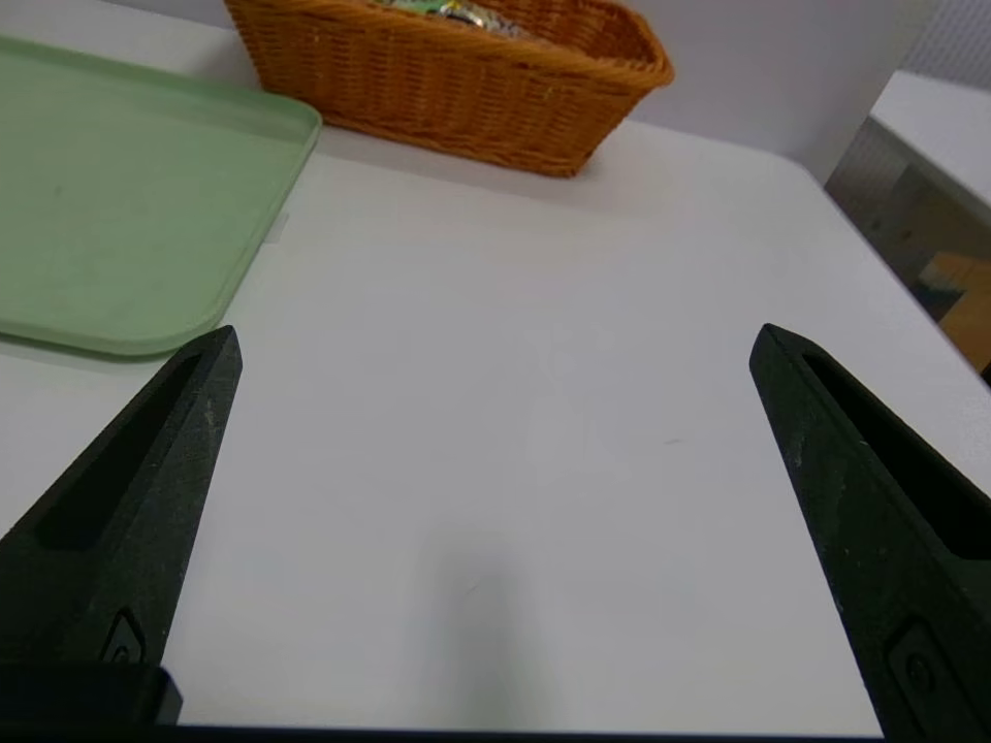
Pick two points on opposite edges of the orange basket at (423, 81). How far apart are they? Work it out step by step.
Actual size ≈ 25.0 cm
Edges: (265, 88), (653, 88)
Size in pixels = 653 - 265 = 388 px
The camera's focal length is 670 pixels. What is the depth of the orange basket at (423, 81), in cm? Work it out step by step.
Depth = focal length · actual size / size in pixels = 670 · 25.0 / 388 = 43.2 cm
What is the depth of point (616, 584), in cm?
22.7
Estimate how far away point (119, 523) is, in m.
0.08
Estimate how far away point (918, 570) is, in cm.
7.5
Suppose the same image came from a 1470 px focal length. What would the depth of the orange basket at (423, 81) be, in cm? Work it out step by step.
Depth = focal length · actual size / size in pixels = 1470 · 25.0 / 388 = 94.7 cm
